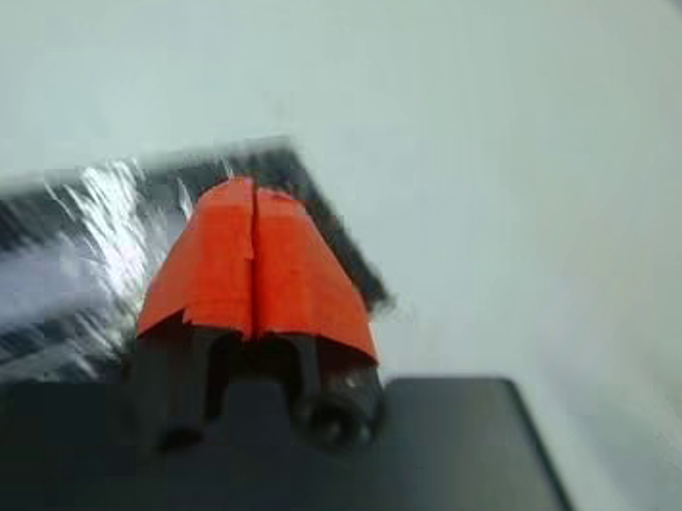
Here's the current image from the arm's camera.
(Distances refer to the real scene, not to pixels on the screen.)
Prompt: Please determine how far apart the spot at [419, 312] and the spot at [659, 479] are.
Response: Approximately 0.114 metres.

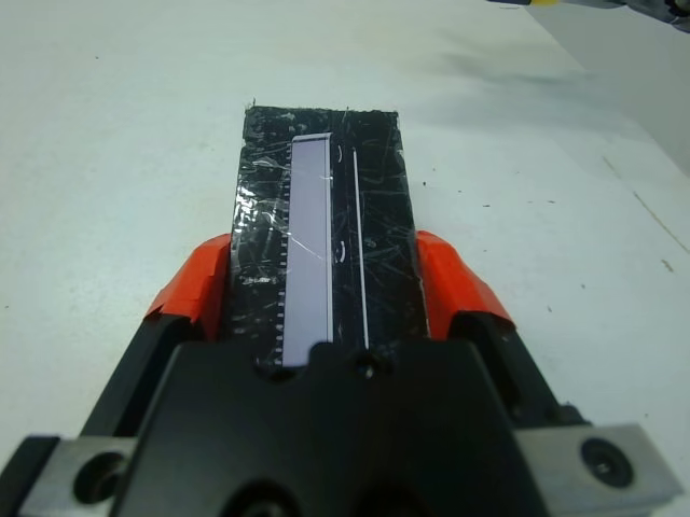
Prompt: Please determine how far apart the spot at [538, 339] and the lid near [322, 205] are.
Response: Approximately 0.092 metres.

